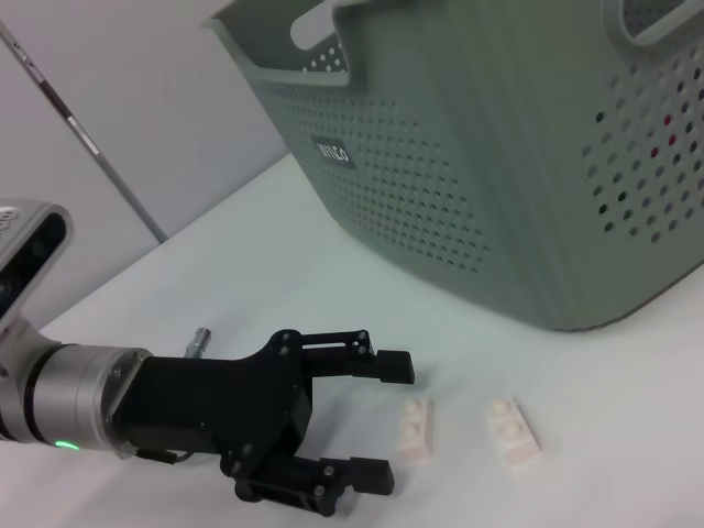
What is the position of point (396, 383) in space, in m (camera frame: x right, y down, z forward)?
(0.021, 0.067, 0.380)

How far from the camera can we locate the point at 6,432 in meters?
0.347

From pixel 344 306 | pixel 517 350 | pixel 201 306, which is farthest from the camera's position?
pixel 201 306

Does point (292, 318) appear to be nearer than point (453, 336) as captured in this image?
No

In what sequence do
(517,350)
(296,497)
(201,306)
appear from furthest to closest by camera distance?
(201,306) → (517,350) → (296,497)

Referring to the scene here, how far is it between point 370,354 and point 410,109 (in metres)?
0.130

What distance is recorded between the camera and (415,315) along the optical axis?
42.7cm

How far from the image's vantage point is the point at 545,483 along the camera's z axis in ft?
0.937

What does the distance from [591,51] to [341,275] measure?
0.289 meters

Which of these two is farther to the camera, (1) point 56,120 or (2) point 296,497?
(1) point 56,120

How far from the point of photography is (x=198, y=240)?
29.07 inches

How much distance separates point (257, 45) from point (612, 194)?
1.149ft

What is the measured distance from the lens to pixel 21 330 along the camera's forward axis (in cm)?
34.4

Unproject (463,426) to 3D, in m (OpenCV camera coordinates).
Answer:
(0.052, 0.080, 0.333)

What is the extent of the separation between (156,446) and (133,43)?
0.537 meters

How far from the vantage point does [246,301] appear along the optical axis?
55.8 cm

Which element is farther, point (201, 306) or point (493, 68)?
point (201, 306)

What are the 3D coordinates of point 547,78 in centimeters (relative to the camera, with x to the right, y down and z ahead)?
(7.3, -7.3, 26.1)

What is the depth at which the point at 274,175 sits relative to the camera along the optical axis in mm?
790

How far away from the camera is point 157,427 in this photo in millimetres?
315

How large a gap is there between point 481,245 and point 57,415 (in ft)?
0.739

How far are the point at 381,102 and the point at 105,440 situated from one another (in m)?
0.211

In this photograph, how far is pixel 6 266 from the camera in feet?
1.044
